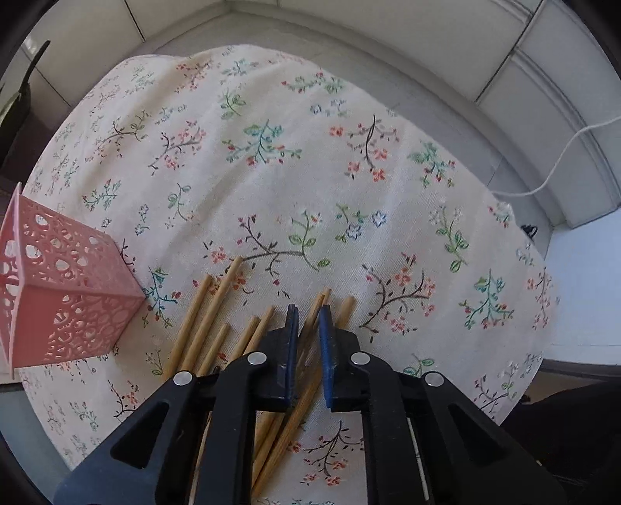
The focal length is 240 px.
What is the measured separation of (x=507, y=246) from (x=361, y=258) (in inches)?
4.95

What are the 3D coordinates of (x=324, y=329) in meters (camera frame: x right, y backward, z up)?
(0.006, -0.102, -0.033)

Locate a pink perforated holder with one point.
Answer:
[58,295]

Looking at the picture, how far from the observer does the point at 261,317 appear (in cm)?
13.3

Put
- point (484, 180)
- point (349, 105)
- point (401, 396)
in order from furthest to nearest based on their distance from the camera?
point (484, 180) > point (349, 105) > point (401, 396)

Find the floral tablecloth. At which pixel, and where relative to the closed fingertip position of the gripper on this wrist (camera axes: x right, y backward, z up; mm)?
(295,163), offset (-10, -22, 95)

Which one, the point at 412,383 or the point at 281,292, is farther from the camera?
the point at 281,292

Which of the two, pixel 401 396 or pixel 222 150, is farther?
pixel 222 150

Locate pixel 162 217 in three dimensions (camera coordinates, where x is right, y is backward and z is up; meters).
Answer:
(-0.105, -0.145, 0.026)

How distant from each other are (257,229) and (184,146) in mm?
97

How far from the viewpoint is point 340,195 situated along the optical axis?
0.148 meters

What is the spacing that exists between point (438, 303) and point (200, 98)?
25.5 centimetres

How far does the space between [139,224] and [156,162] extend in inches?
2.08

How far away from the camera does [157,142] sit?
15.8 centimetres

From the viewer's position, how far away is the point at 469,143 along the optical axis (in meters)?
0.470

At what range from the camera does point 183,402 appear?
0.173 ft

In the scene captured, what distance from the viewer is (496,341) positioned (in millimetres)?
128

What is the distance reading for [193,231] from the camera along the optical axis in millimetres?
143

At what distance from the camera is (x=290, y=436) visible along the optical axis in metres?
0.117
